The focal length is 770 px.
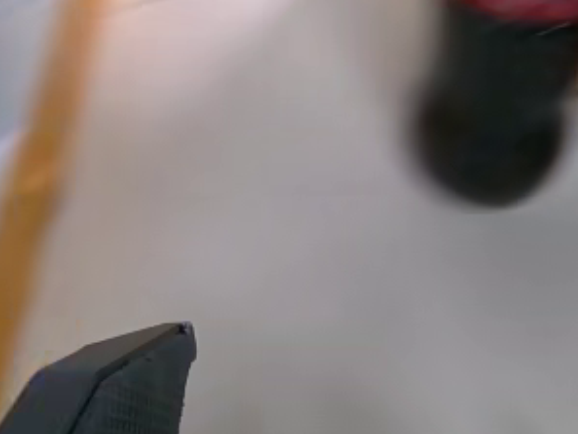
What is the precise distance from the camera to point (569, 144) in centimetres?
26.2

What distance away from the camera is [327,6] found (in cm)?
31.0

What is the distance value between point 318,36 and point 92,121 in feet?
0.293

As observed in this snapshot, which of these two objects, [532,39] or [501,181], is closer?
[532,39]

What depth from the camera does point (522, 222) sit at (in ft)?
0.794

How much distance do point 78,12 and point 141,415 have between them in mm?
223

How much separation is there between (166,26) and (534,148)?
149 millimetres

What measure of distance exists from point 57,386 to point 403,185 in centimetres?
18.8

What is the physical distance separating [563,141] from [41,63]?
0.522 ft

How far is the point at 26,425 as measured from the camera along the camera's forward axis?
7.1 centimetres

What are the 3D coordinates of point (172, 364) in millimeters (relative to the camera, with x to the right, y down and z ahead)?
(-14, 19, 96)

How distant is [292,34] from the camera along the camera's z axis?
0.300 metres

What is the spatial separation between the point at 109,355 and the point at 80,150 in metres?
0.188

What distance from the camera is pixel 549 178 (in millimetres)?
243

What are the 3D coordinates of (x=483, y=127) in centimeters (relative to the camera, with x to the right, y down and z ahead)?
(5.7, -2.6, 22.2)

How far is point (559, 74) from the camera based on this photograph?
0.660 feet

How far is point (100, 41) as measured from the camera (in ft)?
0.976

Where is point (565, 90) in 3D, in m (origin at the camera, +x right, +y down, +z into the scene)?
(0.077, -0.035, 0.209)

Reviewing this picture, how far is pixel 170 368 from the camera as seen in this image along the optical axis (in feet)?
0.316
